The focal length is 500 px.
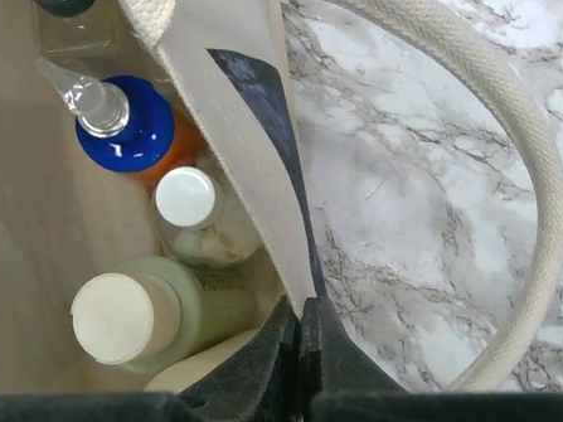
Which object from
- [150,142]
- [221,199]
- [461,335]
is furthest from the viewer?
[461,335]

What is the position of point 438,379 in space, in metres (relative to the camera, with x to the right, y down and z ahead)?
(0.131, 0.140, 0.394)

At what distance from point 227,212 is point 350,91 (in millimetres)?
201

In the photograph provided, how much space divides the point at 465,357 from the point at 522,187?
15.1 cm

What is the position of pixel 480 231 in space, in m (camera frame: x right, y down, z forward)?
(0.167, 0.017, 0.403)

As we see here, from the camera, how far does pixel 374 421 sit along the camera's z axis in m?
0.032

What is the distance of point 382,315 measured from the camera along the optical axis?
40.4 centimetres

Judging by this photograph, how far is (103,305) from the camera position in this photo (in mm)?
264

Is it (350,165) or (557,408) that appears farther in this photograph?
(350,165)

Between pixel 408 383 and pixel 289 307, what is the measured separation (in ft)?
1.014

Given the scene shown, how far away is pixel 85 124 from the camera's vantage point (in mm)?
260

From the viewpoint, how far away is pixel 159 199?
252 millimetres

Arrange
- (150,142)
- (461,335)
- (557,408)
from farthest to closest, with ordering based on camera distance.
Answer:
(461,335), (150,142), (557,408)

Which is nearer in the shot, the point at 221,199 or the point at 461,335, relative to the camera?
the point at 221,199

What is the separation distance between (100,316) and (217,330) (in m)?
0.080

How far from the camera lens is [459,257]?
40.2 centimetres

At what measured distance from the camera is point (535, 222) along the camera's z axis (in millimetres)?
399

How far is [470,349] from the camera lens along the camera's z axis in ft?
1.292

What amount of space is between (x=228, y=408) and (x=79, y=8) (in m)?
0.235

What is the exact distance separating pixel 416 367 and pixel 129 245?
246 millimetres

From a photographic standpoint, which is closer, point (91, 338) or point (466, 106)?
point (91, 338)

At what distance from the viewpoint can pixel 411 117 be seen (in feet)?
1.368

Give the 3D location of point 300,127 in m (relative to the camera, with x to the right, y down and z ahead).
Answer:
(0.017, -0.070, 0.425)
